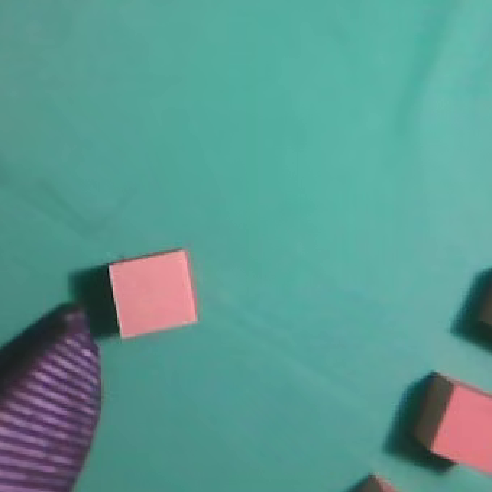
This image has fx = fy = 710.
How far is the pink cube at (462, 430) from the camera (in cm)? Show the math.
True size ≈ 3.1 cm
Edge pixels: (451, 460), (478, 389)
Size in pixels = √((478 − 451)² + (460 − 389)²) = 76 px
Distance = focal length × true size / size in pixels = 710 × 3.1 / 76 = 29.0 cm
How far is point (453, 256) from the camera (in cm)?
33.4
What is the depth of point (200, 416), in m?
0.310
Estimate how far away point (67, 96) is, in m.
0.305
